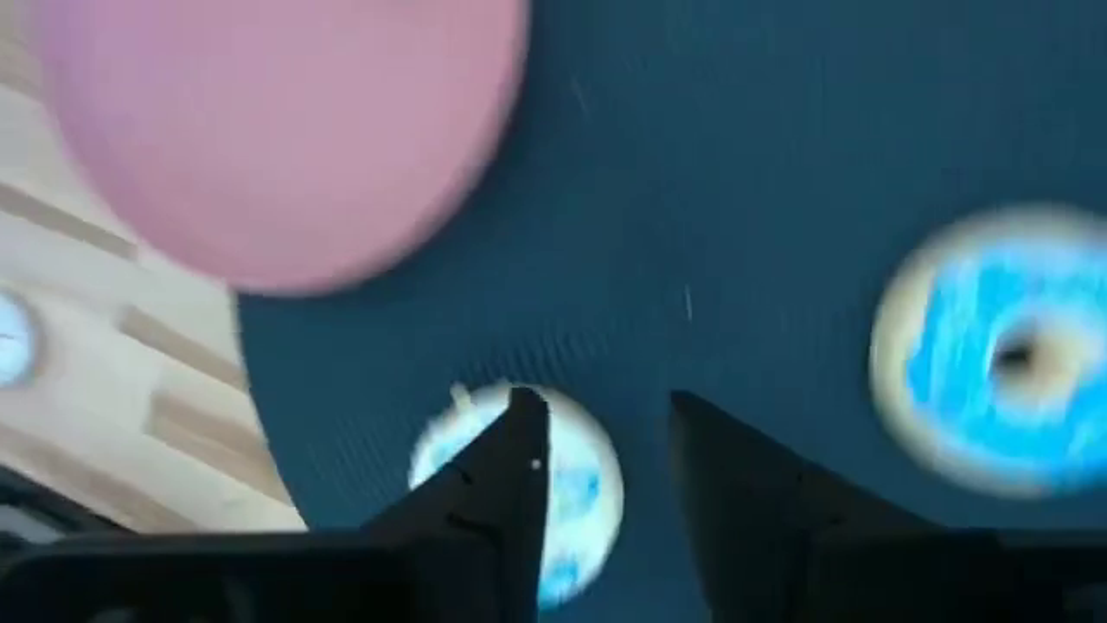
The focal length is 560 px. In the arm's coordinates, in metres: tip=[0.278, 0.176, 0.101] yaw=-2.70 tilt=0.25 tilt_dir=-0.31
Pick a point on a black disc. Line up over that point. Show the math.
Black disc: at (744, 225)
Going straight down, the gripper lands at: (633, 309)
Gap right in the picture ≈ 0.040 m
Gap up in the picture ≈ 0.033 m
Picture right, in the arm's axes = (cos(yaw), sin(yaw)) = (cos(-2.70), sin(-2.70)) = (-0.904, -0.427)
Picture up, in the arm's axes = (-sin(yaw), cos(yaw)) = (0.427, -0.904)
Move = gap right * picture right + gap up * picture up = 0.040 * (-0.904, -0.427) + 0.033 * (0.427, -0.904) = (-0.022, -0.047) m
New position = tip + move = (0.278, 0.176) + (-0.022, -0.047) = (0.256, 0.129) m
Distance to move = sqrt((-0.022)^2 + (-0.047)^2) = 0.052 m
Already lined up (within 0.02 m)? 0.052 >= 0.02, so no
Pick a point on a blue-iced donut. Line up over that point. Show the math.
Blue-iced donut: at (962, 360)
Going straight down, the gripper lands at: (633, 309)
Gap right in the picture ≈ 0.105 m
Gap up in the picture ≈ -0.008 m
Picture right, in the arm's axes = (cos(yaw), sin(yaw)) = (cos(-2.70), sin(-2.70)) = (-0.904, -0.427)
Picture up, in the arm's axes = (-sin(yaw), cos(yaw)) = (0.427, -0.904)
Move = gap right * picture right + gap up * picture up = 0.105 * (-0.904, -0.427) + (-0.008) * (0.427, -0.904) = (-0.098, -0.038) m
New position = tip + move = (0.278, 0.176) + (-0.098, -0.038) = (0.180, 0.138) m
Distance to move = sqrt((-0.098)^2 + (-0.038)^2) = 0.105 m
Already lined up (within 0.02 m)? 0.105 >= 0.02, so no
